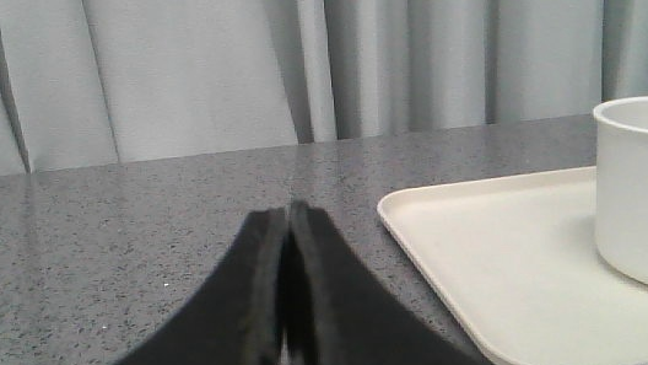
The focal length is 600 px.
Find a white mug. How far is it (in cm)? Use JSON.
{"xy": [643, 118], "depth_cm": 36.5}
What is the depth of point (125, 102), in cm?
62.2
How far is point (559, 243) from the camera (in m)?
0.378
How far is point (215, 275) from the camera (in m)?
0.087
